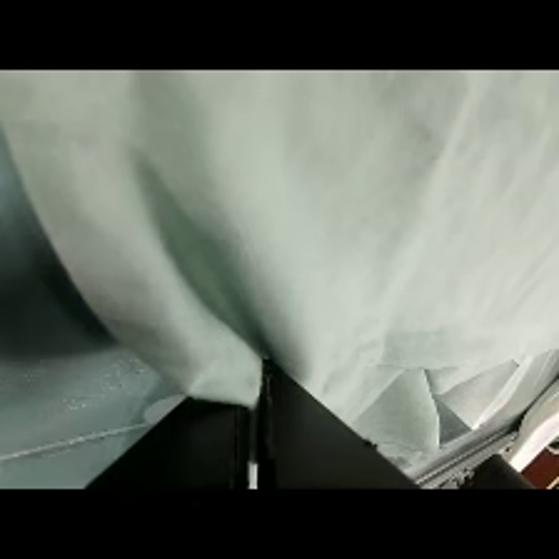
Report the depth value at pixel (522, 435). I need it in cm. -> Approximately 77.7 cm.
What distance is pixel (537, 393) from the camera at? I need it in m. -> Approximately 0.724 m.
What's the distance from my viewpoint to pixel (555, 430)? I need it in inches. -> Roughly 31.8 in.
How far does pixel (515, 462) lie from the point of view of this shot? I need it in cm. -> Pixel (515, 462) sits about 81.3 cm away.
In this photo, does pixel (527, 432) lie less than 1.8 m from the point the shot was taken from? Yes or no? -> yes
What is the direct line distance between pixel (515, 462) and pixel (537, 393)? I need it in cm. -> They're about 14.2 cm apart.
